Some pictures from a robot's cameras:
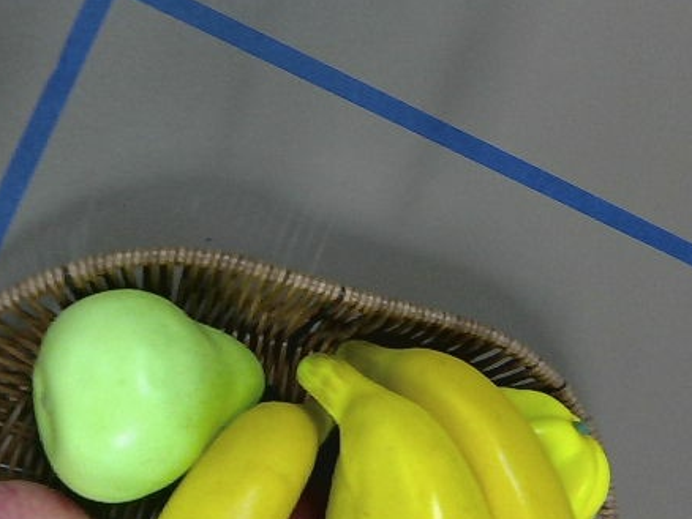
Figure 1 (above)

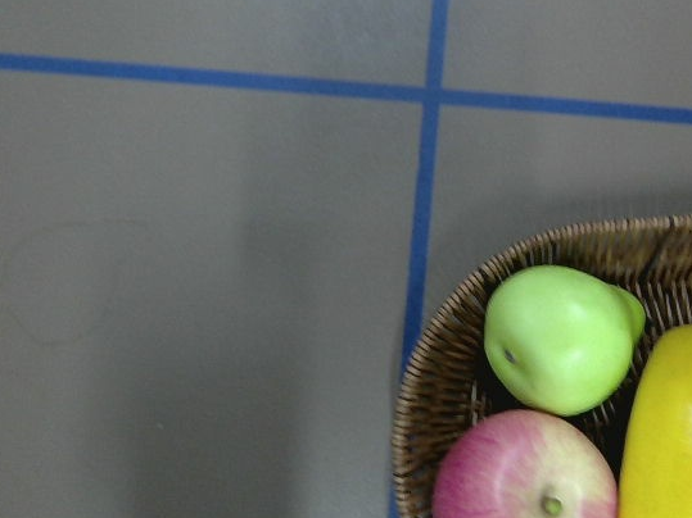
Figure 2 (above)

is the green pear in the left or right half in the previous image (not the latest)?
Left.
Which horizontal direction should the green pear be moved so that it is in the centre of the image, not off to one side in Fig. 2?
Left.
